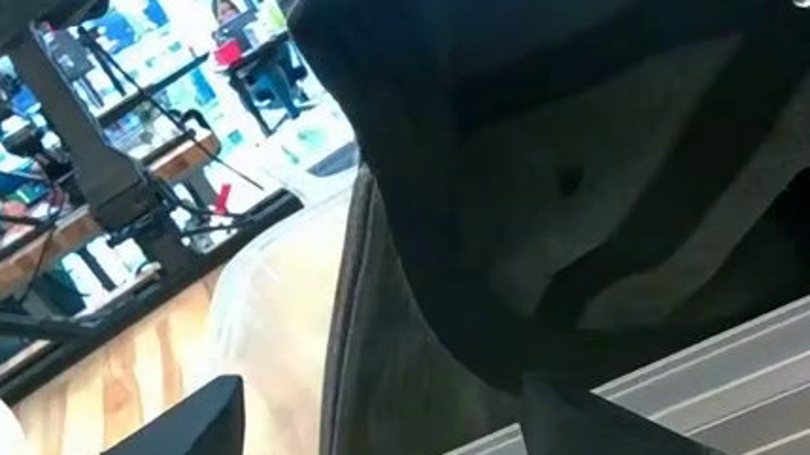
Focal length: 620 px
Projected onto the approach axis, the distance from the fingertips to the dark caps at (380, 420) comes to 6.8 cm.
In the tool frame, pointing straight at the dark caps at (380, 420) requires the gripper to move down.
